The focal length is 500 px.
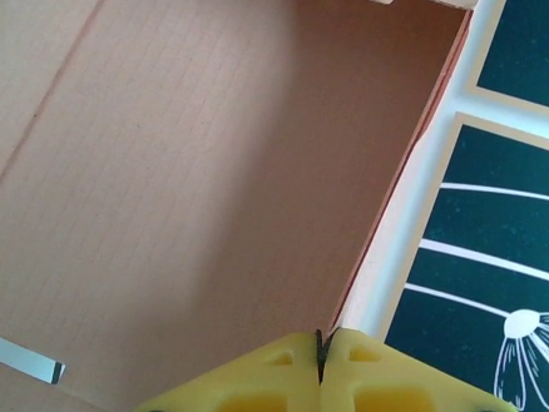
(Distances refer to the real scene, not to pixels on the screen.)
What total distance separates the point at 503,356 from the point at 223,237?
54.1 cm

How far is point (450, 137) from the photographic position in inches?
21.17

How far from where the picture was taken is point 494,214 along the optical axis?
537 millimetres

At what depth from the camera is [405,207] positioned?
56.7 centimetres

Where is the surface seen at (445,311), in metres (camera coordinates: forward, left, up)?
(0.573, -0.200, -0.123)

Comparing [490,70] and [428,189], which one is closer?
[490,70]

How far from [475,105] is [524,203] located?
12.0 cm

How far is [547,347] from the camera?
21.31 inches

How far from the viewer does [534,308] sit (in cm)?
53.9

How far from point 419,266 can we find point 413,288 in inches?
1.13

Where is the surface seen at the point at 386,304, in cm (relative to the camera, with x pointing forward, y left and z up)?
(59.5, -13.5, -11.8)

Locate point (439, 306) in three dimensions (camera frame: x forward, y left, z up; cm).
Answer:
(57.4, -19.3, -11.7)

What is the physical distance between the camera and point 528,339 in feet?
1.79

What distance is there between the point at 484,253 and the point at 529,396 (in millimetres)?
173

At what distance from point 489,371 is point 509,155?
25.1 centimetres

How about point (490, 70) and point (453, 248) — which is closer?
point (490, 70)

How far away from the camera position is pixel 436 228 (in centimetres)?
56.0

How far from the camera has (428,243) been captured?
566 millimetres

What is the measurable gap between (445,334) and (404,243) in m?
0.12

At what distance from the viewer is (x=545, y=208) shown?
51.8 centimetres
